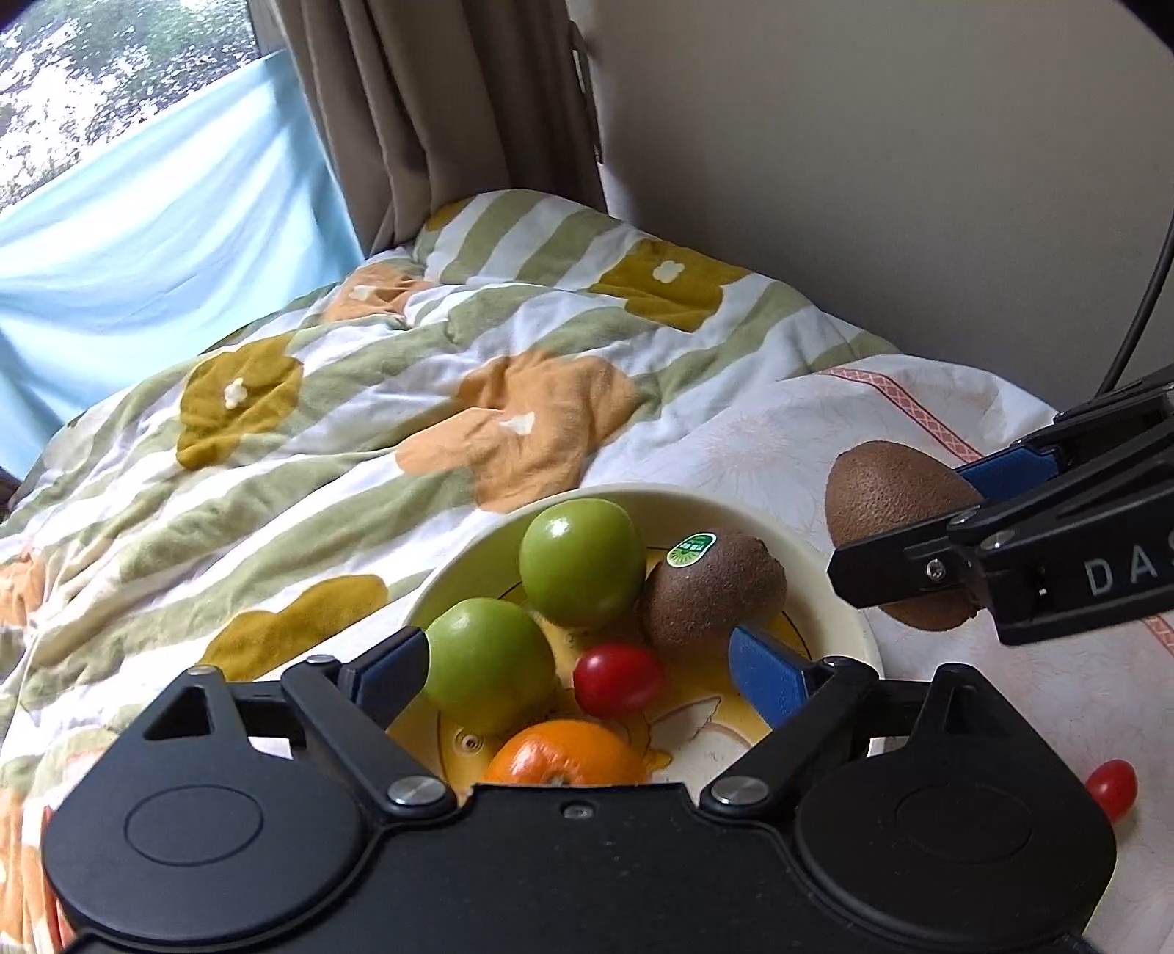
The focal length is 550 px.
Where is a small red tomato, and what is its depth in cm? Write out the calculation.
Location: (619, 679)
Endpoints: (572, 682), (665, 682)
Size in pixels = 665 − 572 = 93 px
Actual size ≈ 3.7 cm
Depth = focal length × actual size / size in pixels = 550 × 3.7 / 93 = 21.9 cm
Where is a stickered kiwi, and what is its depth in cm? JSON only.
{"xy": [715, 587], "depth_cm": 20.5}
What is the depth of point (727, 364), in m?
0.638
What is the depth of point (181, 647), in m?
0.493
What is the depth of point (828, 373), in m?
0.361
